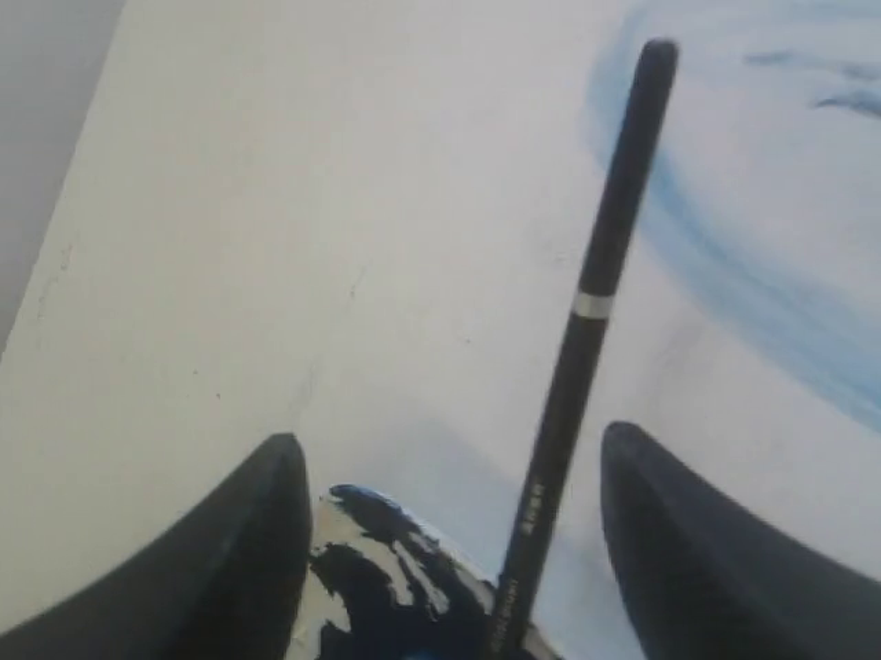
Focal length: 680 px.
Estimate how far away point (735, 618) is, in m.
0.07
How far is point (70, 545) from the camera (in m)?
0.41
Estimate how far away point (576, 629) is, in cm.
20.4
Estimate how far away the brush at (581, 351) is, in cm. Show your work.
Real size: about 1.1 cm
Endpoints: (562, 346), (599, 356)
Size in the image = sqrt((599 - 562)^2 + (356 - 346)^2) = 38 px
Distance = focal length * real size / size in the image = 680 * 1.1 / 38 = 19.7 cm
